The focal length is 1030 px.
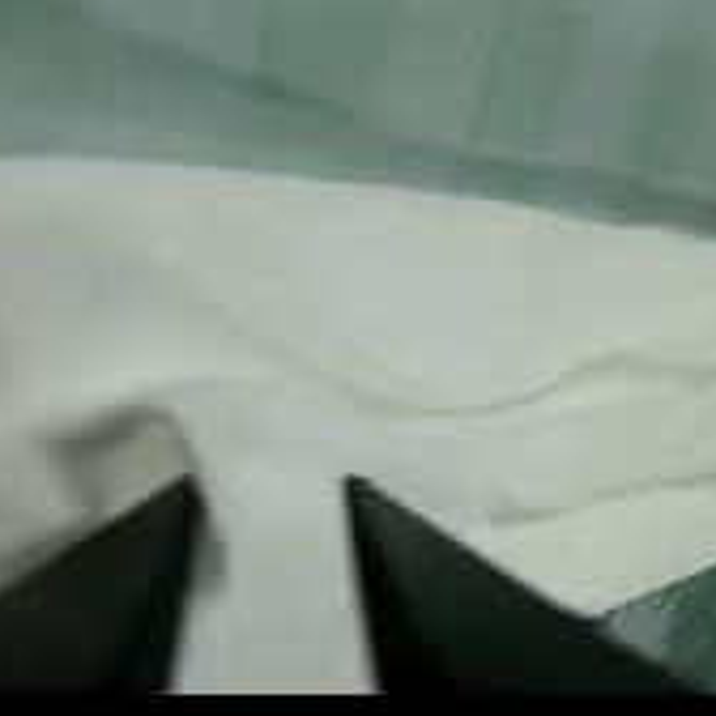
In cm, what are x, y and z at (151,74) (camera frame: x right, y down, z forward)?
(-4.1, -5.6, 20.0)

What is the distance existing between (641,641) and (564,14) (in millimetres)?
347

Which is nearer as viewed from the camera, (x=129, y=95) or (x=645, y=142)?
(x=129, y=95)

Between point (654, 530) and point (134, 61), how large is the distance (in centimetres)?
35.1

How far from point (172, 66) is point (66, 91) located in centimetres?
2.4

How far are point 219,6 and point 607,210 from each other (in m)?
0.175

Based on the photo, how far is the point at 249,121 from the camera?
22.2 cm

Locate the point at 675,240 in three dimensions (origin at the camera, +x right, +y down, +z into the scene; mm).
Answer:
(114, -42, 377)

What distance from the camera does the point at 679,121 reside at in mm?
349

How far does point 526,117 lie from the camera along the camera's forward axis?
0.290 metres

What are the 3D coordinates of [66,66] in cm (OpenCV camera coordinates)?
(-5.4, -5.4, 18.7)

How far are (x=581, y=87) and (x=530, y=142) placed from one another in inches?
0.97

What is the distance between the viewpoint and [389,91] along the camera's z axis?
0.816ft

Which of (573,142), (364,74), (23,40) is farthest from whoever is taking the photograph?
(573,142)

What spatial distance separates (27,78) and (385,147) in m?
0.099

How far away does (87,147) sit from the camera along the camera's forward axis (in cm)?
19.6

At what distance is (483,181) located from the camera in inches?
11.34

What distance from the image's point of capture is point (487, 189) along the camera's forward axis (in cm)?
29.1

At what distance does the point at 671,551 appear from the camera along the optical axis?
0.493 metres

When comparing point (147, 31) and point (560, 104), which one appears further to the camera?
point (560, 104)

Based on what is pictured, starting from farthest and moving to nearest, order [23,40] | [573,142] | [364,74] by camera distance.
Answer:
1. [573,142]
2. [364,74]
3. [23,40]

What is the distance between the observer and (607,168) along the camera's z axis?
1.080ft

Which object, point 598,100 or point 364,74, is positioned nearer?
point 364,74
